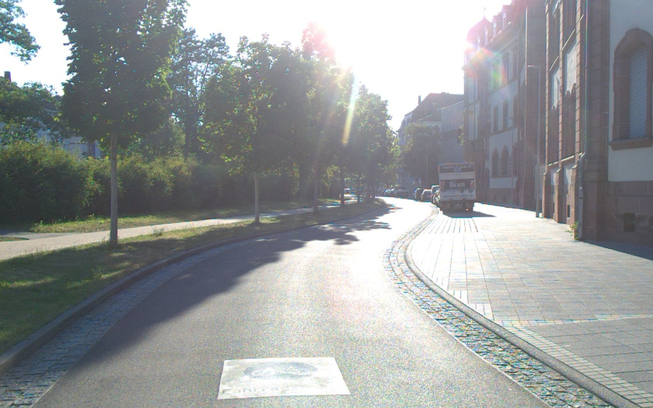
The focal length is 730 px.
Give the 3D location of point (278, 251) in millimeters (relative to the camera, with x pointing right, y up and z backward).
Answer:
(-1076, -1033, -16595)

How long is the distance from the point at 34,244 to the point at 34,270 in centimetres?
504

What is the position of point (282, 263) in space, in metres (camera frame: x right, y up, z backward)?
(-0.84, -1.10, -14.03)

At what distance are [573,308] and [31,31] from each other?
2264 inches

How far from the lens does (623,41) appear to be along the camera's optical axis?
1785 cm

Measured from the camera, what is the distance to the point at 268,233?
23624 millimetres

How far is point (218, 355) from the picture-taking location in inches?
265

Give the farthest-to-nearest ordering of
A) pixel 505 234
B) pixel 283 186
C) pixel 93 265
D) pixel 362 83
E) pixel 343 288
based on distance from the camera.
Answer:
pixel 283 186 > pixel 362 83 > pixel 505 234 > pixel 93 265 > pixel 343 288

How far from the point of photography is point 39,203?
23.7 meters

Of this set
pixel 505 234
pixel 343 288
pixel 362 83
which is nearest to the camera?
pixel 343 288

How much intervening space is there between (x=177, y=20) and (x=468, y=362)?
42.2 feet

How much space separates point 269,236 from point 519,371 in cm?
1660

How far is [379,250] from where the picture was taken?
17.3 m

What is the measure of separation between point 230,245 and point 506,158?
53.9 m

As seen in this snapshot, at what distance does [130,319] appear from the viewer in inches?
340

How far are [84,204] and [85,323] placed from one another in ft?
60.5

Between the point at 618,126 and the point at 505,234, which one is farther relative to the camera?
the point at 505,234

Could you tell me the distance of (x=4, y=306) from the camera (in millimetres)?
9099

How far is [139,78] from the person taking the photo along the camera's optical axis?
16128 mm

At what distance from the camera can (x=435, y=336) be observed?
7.67m

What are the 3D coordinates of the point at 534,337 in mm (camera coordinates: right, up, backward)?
(2169, -1337, -7523)

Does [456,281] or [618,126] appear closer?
[456,281]

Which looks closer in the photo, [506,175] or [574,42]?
[574,42]
